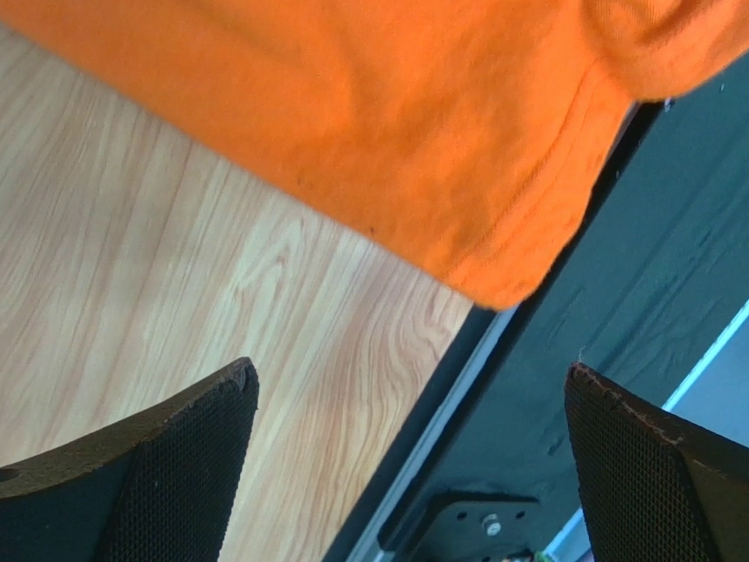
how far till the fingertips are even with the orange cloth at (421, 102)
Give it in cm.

The orange cloth at (421, 102): 6.7 centimeters.

